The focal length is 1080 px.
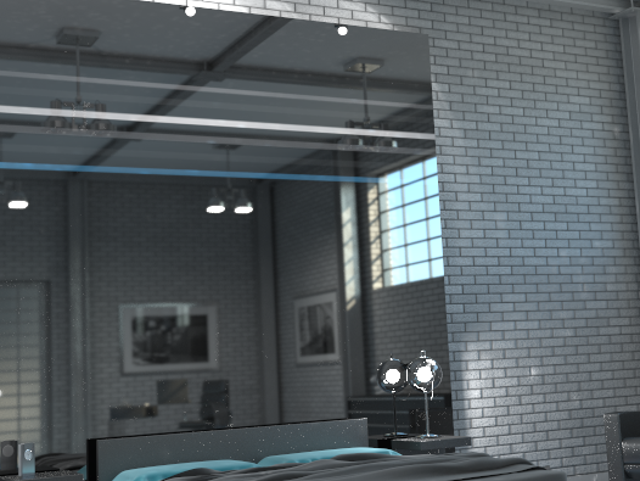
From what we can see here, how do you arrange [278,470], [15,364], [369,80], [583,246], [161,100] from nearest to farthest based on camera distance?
[278,470], [15,364], [161,100], [369,80], [583,246]

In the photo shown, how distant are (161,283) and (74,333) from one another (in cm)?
63

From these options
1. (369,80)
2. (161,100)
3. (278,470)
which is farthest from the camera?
(369,80)

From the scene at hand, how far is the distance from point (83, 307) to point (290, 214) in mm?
1549

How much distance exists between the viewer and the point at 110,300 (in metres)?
6.88

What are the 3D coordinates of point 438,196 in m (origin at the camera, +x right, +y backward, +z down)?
(0.89, -8.04, -0.33)

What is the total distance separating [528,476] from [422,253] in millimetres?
2804

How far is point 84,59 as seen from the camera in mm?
7012

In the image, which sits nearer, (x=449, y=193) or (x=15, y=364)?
(x=15, y=364)

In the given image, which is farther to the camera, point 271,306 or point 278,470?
point 271,306

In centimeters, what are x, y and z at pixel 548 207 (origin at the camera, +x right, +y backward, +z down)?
(185, -866, -27)

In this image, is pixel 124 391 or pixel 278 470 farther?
pixel 124 391

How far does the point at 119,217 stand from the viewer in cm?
698

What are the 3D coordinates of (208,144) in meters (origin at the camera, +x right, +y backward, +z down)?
(-0.74, -7.30, -0.65)

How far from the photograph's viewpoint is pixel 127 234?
6983 mm

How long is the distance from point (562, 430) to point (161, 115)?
396 centimetres

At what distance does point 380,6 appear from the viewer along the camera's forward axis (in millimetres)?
8216

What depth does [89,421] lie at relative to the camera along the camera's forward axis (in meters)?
6.73

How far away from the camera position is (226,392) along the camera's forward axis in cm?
713

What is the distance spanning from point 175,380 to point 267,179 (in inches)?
58.9

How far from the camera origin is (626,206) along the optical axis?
902 centimetres

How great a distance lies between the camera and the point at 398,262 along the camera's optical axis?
7.81m

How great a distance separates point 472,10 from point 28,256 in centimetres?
404
